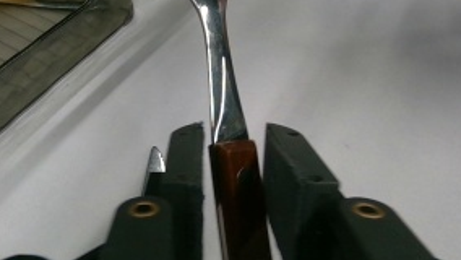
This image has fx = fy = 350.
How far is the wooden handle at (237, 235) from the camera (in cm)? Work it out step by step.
Physical size: about 1.1 cm
Edge pixels: (221, 238), (266, 232)
Size in the image = sqrt((266 - 221)^2 + (238 - 232)^2) = 45 px
Depth = focal length * physical size / size in the image = 350 * 1.1 / 45 = 8.6 cm
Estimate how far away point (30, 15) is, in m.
0.23
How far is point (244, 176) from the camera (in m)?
0.09
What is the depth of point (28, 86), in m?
0.18
